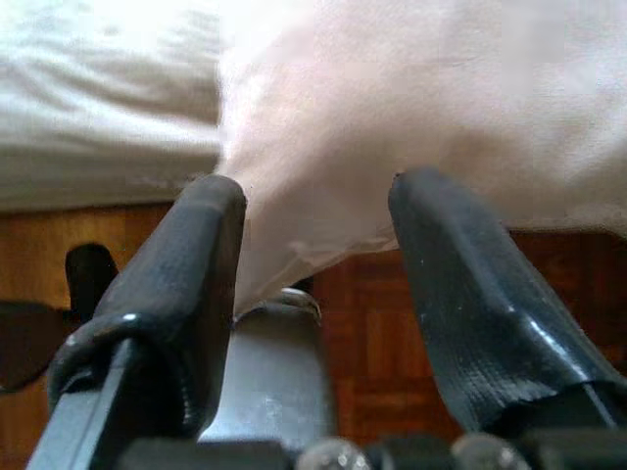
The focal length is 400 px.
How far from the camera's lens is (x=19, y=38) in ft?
0.760

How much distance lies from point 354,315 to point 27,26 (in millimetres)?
611

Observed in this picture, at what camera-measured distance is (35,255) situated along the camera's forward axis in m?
0.672

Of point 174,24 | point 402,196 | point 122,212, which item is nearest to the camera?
point 402,196

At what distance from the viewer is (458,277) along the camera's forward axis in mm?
64

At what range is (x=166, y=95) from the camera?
0.236 metres

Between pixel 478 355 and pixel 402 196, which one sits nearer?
pixel 478 355

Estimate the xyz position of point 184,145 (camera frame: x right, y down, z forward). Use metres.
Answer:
(-0.077, -0.053, 0.239)

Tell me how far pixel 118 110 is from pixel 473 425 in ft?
0.829

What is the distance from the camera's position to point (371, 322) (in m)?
0.717

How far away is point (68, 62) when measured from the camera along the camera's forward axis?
23.2 cm

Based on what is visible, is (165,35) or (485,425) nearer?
(485,425)

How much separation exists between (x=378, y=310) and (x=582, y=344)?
676 millimetres

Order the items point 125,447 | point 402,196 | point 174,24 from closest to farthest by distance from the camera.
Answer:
point 125,447, point 402,196, point 174,24

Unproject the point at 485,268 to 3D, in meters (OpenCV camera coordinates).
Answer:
(0.027, 0.006, 0.059)

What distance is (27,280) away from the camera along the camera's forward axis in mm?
674

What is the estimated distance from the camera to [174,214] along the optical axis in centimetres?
7.1

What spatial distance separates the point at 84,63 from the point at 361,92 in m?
0.193

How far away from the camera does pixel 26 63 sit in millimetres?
234

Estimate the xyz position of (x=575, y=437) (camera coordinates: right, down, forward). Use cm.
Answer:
(3.5, 2.7, 5.1)

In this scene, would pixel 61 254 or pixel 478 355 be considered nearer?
pixel 478 355

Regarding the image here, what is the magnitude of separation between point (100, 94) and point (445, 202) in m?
0.237

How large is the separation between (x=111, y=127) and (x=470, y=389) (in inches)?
9.91
